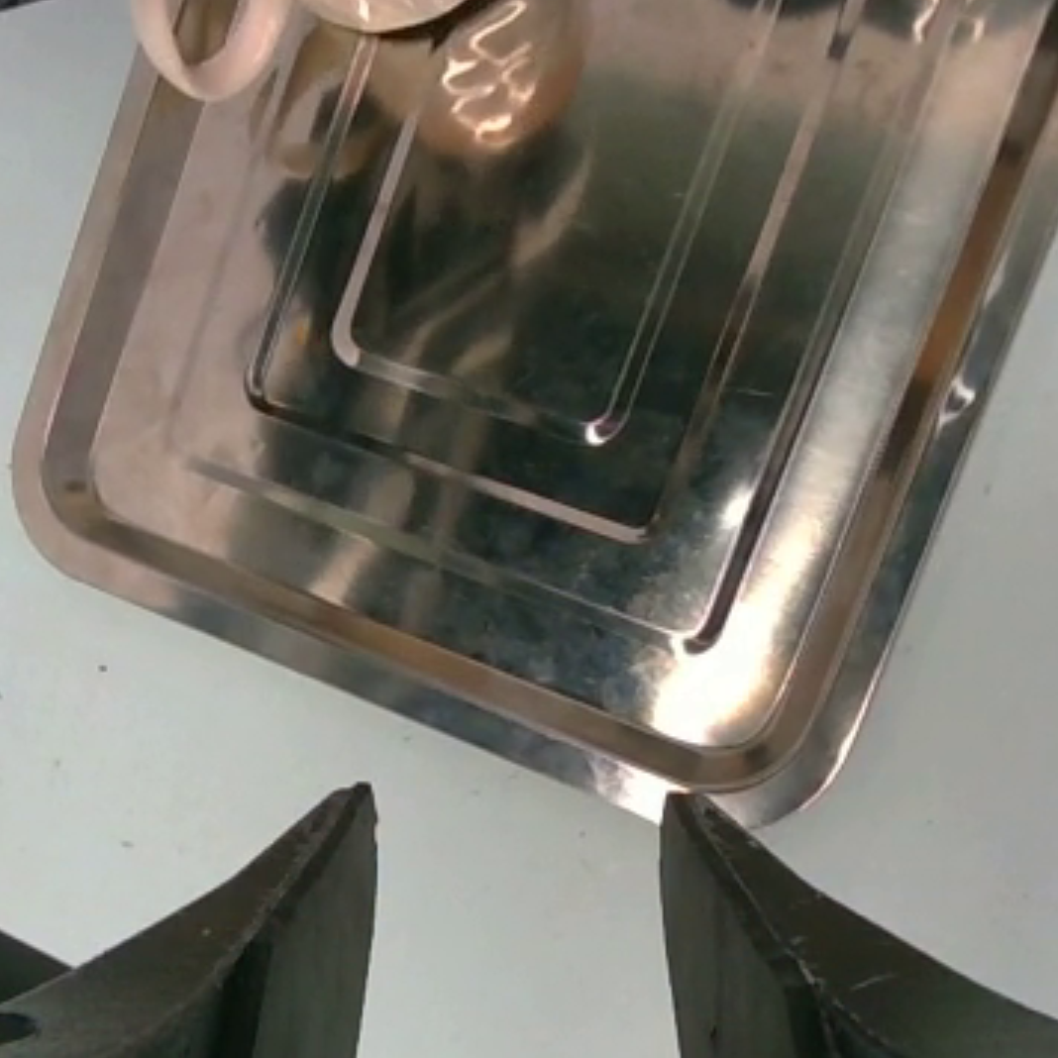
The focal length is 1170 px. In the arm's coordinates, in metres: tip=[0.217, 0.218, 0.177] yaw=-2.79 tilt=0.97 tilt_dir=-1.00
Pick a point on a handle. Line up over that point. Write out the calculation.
Handle: at (224, 75)
Where the gripper would land: (712, 778)
Error right in the image: about -0.131 m
Error up in the image: about 0.196 m
Image right, in the arm's axes = (cos(yaw), sin(yaw)) = (cos(-2.79), sin(-2.79)) = (-0.939, -0.344)
Image up, in the arm's axes = (-sin(yaw), cos(yaw)) = (0.344, -0.939)
Move = error right * image right + error up * image up = -0.131 * (-0.939, -0.344) + 0.196 * (0.344, -0.939) = (0.190, -0.139) m
New position = tip + move = (0.217, 0.218) + (0.190, -0.139) = (0.407, 0.079) m
Length of the move = sqrt(0.190^2 + (-0.139)^2) = 0.235 m
Lined up before moving (within 0.02 m)? 0.235 >= 0.02, so no
